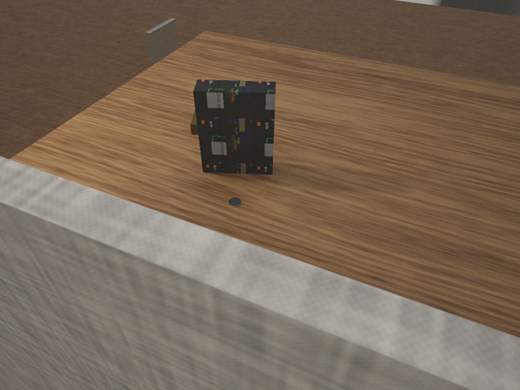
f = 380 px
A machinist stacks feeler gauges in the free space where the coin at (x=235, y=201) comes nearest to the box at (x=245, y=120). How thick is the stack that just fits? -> 62 mm
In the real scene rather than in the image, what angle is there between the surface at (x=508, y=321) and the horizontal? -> 0°
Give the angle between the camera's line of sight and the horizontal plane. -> 43°
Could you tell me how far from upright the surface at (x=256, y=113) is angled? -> 0°
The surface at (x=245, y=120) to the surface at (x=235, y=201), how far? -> 127 mm
